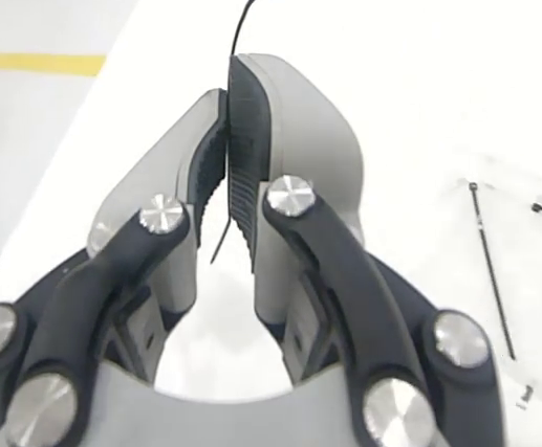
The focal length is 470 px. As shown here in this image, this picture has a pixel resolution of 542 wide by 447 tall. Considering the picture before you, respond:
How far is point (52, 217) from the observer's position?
496 millimetres

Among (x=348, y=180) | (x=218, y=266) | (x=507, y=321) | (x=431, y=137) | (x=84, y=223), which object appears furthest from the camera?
(x=84, y=223)

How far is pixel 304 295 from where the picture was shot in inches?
3.41

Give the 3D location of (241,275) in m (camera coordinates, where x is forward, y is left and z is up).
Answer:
(0.374, 0.024, -0.033)

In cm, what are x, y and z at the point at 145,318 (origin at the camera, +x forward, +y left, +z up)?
(8.5, 2.2, -1.5)

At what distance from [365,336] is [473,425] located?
0.016 metres

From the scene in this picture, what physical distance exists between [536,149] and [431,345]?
0.925ft

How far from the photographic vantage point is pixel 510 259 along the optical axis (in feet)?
0.988

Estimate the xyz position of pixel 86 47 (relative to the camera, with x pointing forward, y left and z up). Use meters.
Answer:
(1.815, 0.790, 0.741)

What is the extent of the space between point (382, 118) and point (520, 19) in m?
0.125

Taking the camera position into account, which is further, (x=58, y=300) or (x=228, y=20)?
(x=228, y=20)

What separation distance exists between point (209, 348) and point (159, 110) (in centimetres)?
24.2

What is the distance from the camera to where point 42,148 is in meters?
1.705

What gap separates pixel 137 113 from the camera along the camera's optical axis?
493 millimetres

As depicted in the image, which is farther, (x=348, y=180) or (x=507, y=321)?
(x=507, y=321)

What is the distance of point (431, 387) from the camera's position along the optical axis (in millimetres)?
75

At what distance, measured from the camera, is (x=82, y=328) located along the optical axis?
0.071 metres

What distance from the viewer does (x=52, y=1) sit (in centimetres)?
212.2

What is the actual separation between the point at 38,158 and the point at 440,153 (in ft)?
5.568

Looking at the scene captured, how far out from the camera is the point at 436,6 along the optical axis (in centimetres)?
36.9

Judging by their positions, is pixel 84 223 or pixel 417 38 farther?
pixel 84 223

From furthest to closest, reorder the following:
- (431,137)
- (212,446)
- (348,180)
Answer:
1. (431,137)
2. (348,180)
3. (212,446)

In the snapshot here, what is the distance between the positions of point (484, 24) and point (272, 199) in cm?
33.9
